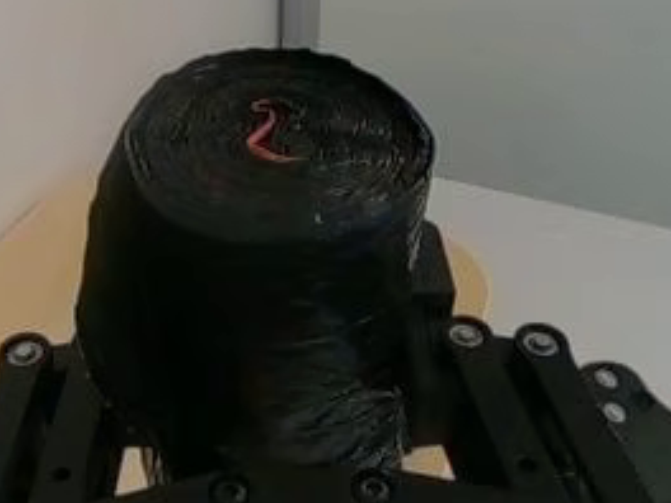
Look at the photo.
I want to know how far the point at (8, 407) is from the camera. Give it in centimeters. 14.0cm
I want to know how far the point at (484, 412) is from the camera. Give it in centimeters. 14.3cm
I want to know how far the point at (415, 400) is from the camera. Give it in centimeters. 15.1cm
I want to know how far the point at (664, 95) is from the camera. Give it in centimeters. 82.3cm
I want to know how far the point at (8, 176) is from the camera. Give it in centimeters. 51.7cm
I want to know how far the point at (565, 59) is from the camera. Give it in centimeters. 82.9cm
